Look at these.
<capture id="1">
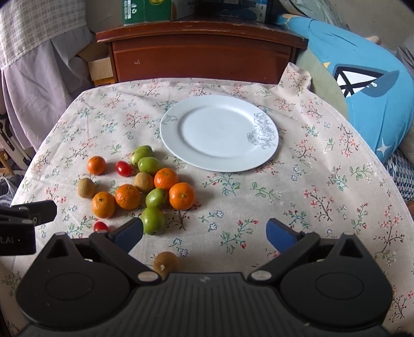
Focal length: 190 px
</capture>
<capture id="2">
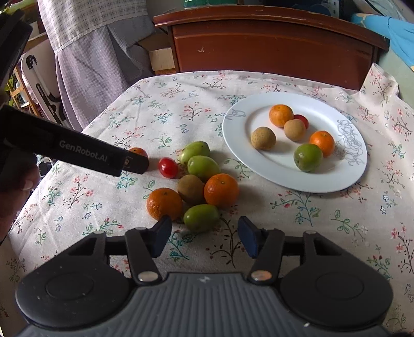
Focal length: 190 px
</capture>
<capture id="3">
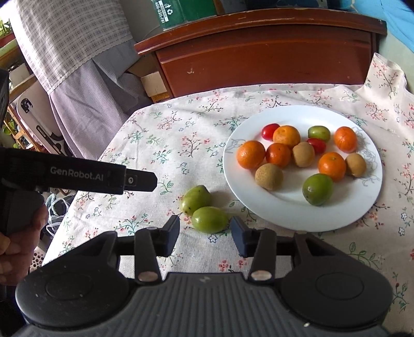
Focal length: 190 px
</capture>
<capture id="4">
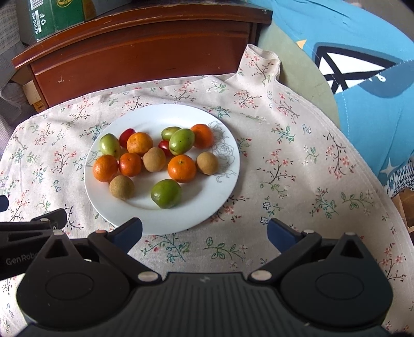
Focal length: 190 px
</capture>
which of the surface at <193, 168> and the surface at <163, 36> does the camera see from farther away The surface at <163, 36>
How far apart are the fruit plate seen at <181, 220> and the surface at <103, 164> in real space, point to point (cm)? 11.0cm
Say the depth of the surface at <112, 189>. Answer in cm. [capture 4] 19.9cm
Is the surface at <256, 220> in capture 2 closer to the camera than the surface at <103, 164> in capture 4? Yes
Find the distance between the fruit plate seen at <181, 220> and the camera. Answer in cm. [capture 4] 19.6cm
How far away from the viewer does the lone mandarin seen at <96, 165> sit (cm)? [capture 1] 25.3cm
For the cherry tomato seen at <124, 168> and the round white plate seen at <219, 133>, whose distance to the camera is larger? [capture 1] The round white plate
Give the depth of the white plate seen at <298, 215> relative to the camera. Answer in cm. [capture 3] 16.4cm
